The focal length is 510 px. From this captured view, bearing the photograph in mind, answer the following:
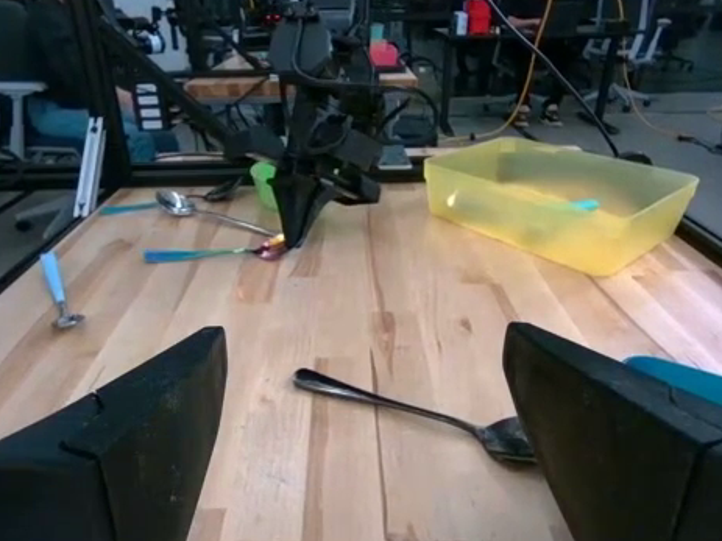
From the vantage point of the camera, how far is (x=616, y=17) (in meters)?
3.74

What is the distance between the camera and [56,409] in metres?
0.34

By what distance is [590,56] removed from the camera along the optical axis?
426.5 centimetres

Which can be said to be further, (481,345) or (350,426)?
(481,345)

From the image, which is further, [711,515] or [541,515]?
[541,515]

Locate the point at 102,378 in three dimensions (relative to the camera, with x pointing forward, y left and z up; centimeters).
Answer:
(37.4, 19.7, -8.2)

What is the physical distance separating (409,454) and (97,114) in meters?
0.64

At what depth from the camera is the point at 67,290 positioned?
0.48 meters

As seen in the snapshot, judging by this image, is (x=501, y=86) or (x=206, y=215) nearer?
(x=206, y=215)

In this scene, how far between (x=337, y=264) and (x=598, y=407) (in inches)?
18.03

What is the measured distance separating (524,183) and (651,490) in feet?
2.32

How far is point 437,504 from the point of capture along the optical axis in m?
0.29

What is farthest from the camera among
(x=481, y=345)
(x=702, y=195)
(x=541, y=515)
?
(x=702, y=195)

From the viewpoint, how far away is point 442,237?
597 mm

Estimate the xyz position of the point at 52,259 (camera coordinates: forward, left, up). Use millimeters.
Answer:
(510, 324, 11)

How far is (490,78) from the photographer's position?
430.3 centimetres

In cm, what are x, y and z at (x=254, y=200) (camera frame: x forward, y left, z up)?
(69.9, 14.8, 9.8)

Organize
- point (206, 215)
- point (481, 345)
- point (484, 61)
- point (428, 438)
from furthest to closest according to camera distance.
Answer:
point (484, 61) > point (206, 215) > point (481, 345) > point (428, 438)

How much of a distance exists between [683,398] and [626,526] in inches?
0.85

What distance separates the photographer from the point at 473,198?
0.59 metres

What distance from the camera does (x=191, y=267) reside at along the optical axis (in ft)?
1.73

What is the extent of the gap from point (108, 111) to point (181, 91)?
0.11m

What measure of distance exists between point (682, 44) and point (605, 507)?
5.64 m
